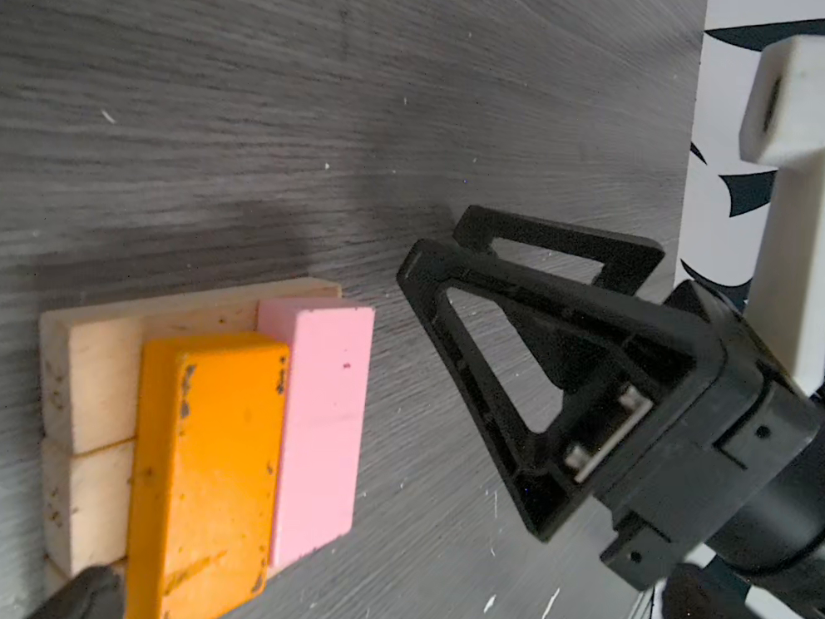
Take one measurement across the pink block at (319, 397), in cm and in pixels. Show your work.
Physical size ~ 6.3 cm
Edge pixels: (315, 299), (327, 543)
Apparent size = sqrt((327 - 315)**2 + (543 - 299)**2) = 244 px
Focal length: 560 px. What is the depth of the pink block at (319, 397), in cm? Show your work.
Depth = focal length * physical size / apparent size = 560 * 6.3 / 244 = 14.5 cm
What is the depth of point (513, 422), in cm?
15.8
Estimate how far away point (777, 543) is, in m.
0.160
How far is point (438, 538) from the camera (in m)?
0.259
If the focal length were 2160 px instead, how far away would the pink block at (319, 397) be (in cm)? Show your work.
Depth = focal length * physical size / apparent size = 2160 * 6.3 / 244 = 55.8 cm
